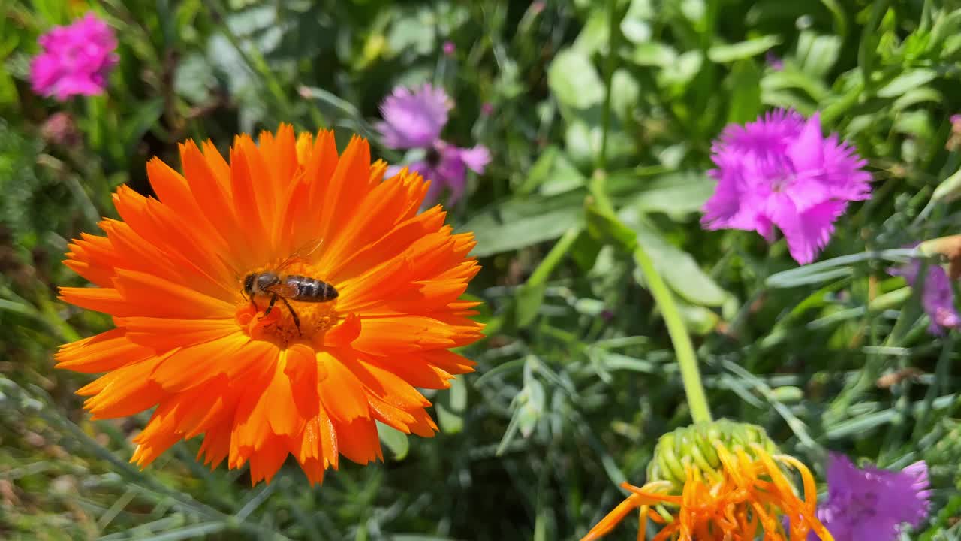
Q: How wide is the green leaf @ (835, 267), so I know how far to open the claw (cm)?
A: 0.3 cm
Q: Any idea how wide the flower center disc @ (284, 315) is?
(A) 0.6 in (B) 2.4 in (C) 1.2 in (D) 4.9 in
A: A
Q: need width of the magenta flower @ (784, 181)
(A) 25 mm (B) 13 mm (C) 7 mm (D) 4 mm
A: A
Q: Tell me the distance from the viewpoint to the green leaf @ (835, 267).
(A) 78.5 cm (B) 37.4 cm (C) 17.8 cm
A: C
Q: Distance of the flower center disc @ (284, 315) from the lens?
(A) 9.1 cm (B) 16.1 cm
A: B
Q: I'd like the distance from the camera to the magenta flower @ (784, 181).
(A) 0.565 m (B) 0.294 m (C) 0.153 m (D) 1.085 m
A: C
